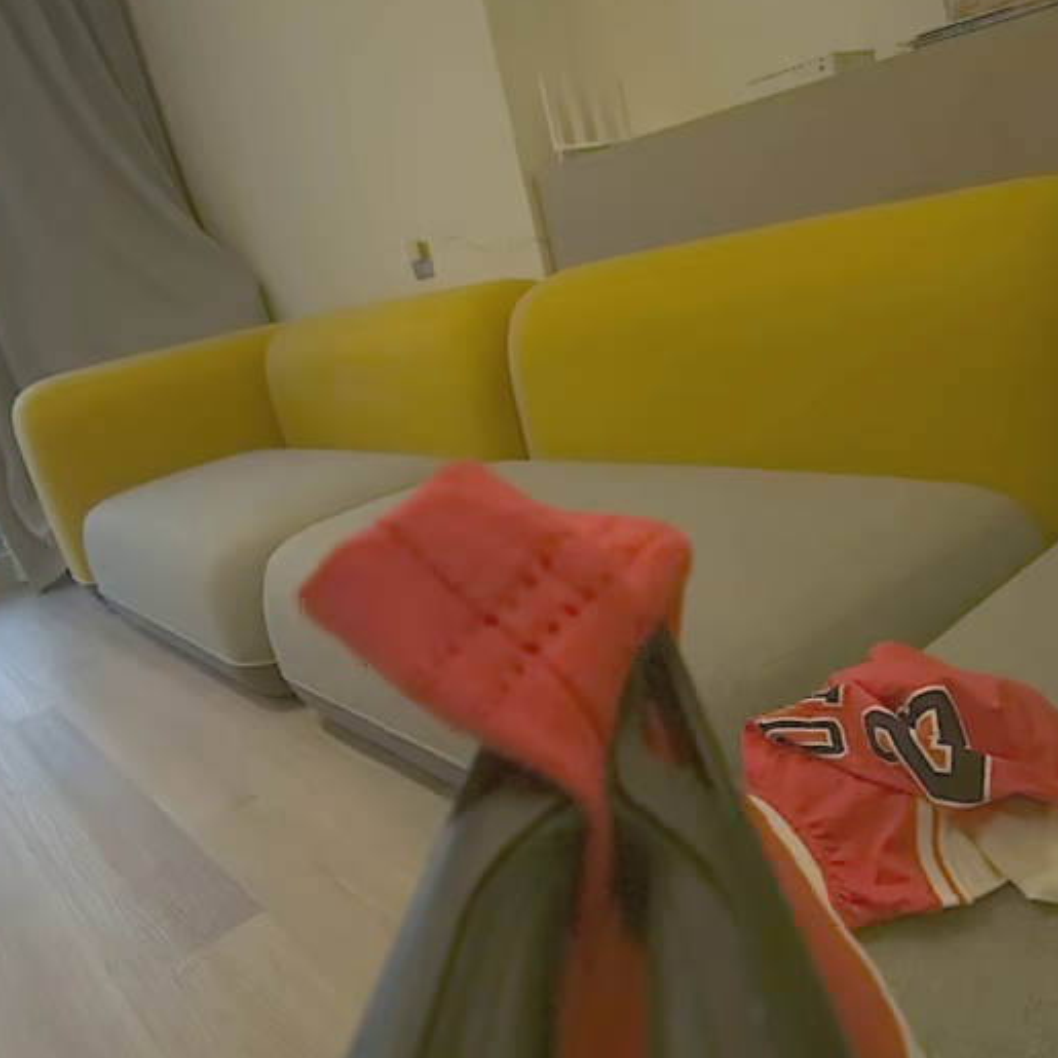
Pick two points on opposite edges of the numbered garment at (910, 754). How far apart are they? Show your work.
Real span ≈ 13.5 cm
Edge pixels: (899, 646), (928, 912)
Apparent span = √((928 - 899)² + (912 - 646)²) = 268 px
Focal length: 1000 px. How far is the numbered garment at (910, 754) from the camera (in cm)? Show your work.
Distance from the camera = focal length × real span / apparent span = 1000 × 13.5 / 268 = 50.4 cm
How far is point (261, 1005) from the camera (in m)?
1.112
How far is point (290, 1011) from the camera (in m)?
1.094
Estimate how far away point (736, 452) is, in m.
1.578
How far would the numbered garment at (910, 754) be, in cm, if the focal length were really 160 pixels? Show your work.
Distance from the camera = focal length × real span / apparent span = 160 × 13.5 / 268 = 8.1 cm
